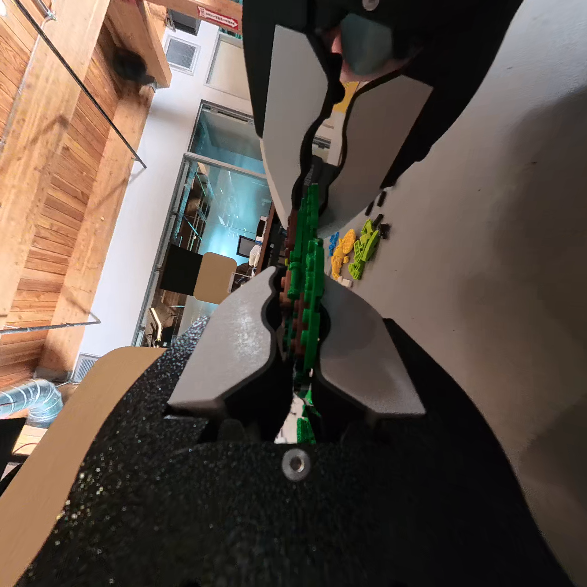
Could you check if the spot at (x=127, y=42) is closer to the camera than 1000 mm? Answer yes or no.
no

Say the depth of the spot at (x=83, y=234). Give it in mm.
That's 3471 mm.

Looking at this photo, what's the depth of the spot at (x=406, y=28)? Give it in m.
It's roughly 0.083 m from the lens.

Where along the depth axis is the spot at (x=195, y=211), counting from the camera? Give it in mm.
Roughly 4014 mm from the viewpoint.

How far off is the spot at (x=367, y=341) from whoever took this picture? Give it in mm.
It's about 84 mm away.

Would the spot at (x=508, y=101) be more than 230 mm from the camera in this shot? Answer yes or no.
no

